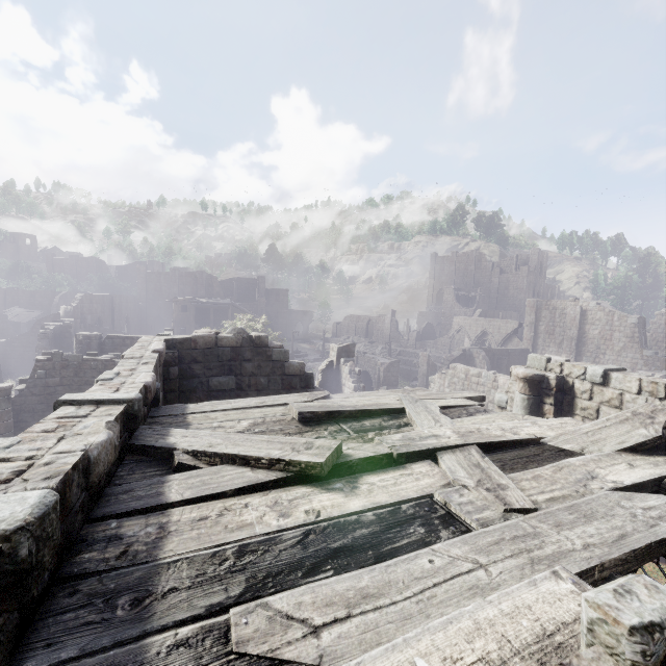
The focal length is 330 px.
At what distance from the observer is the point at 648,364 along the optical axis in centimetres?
2991

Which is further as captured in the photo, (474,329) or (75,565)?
(474,329)

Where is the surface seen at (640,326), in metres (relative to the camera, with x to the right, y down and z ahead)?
(28.53, -0.63, 30.89)

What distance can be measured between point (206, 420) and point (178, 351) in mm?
4548

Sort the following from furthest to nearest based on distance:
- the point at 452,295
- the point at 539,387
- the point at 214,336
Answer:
the point at 452,295, the point at 214,336, the point at 539,387

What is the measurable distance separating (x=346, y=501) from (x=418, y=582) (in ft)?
3.32

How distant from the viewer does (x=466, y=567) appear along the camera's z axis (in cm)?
221

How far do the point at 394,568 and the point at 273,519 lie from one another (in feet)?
3.44

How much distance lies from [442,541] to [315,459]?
130cm

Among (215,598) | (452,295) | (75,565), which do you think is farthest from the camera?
(452,295)

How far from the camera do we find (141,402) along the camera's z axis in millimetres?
4129

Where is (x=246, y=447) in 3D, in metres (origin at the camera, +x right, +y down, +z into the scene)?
(-0.96, 1.27, 3.69)

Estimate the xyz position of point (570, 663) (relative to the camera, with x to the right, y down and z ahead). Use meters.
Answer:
(0.76, 1.05, 1.06)

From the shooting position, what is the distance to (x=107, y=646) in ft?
5.56

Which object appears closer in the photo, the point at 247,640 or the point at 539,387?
the point at 247,640

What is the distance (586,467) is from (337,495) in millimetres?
2828

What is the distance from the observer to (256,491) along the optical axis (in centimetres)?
316

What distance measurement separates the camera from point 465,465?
143 inches

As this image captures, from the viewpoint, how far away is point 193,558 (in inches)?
91.3

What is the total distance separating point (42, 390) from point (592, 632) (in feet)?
70.1

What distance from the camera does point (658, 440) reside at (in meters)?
4.18

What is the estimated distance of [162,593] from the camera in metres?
2.02
